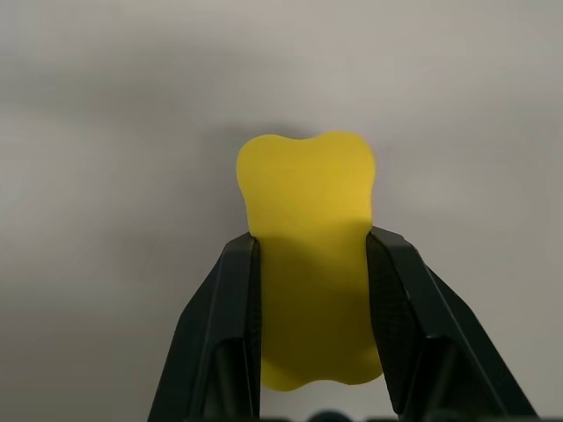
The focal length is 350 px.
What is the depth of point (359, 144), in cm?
9.3
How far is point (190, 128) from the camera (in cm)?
11.0
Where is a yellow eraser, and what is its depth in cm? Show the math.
Pixel: (305, 188)
Endpoints: (304, 140), (315, 380)
Size in pixels = sqrt((315 - 304)^2 + (380 - 140)^2) = 240 px
Actual size: about 6.0 cm
Depth = focal length * actual size / size in pixels = 350 * 6.0 / 240 = 8.8 cm
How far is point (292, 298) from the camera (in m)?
0.09
